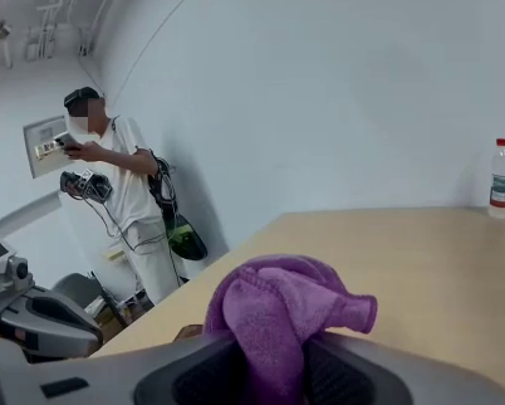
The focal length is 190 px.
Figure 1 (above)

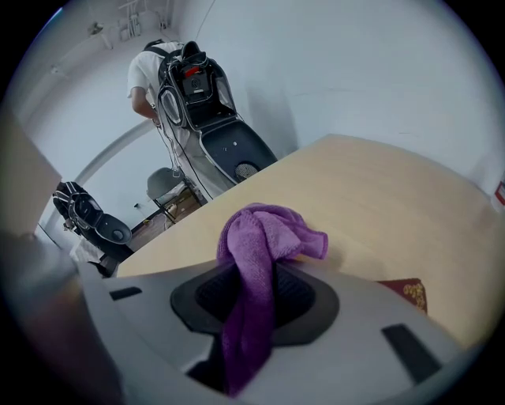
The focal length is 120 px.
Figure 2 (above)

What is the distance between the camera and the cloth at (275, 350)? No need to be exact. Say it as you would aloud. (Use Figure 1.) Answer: seven centimetres
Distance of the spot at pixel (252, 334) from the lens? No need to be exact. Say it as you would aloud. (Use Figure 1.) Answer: eight centimetres
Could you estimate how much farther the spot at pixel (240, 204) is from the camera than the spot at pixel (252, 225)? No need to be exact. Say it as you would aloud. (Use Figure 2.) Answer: seventeen centimetres
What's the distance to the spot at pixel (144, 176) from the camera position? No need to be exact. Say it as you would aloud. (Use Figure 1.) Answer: ninety-eight centimetres
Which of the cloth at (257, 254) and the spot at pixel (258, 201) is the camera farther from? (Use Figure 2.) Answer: the spot at pixel (258, 201)
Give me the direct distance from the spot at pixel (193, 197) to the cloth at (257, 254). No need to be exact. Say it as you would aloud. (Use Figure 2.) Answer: one hundred ninety-three centimetres
